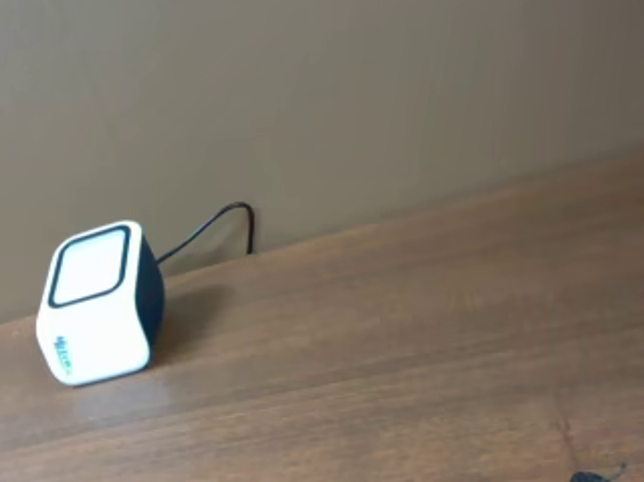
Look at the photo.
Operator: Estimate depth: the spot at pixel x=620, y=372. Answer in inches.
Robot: 14.4 in.
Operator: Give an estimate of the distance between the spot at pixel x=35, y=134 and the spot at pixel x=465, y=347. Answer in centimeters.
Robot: It comes to 44.1 cm.
